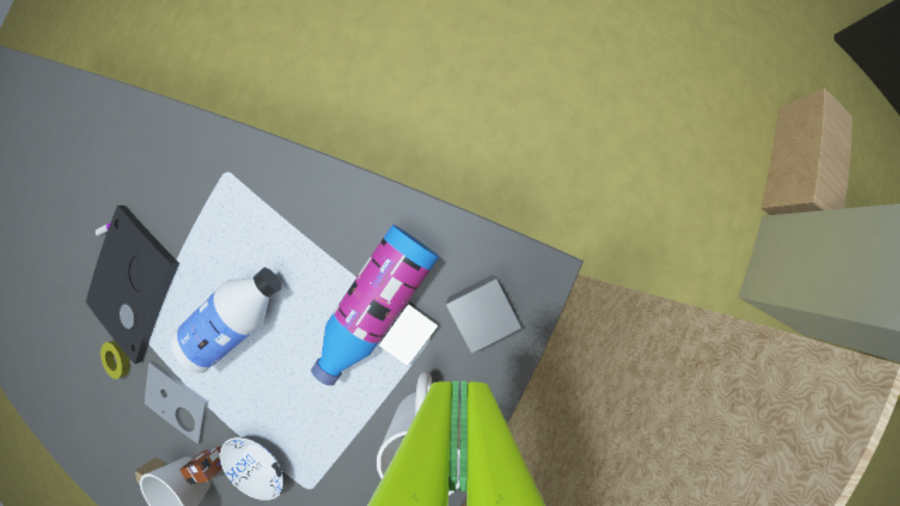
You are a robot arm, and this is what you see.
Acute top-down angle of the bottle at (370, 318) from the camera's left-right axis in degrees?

55

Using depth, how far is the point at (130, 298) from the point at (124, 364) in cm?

11.0

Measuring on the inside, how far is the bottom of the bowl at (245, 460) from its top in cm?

2.5

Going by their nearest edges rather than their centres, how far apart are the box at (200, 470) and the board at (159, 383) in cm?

1.3

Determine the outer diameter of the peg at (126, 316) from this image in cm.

3.4

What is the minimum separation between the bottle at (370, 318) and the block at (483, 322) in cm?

3.0

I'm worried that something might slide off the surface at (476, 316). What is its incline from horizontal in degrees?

0

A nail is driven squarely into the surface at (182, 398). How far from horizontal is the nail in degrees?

89

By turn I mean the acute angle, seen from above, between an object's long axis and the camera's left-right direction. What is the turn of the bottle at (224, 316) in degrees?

36

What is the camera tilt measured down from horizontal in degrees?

87

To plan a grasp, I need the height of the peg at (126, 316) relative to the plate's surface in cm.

0.8

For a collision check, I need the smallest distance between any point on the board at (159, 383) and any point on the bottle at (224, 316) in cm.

6.2

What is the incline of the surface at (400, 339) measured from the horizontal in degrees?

0

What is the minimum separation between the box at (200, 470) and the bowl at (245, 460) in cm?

0.8

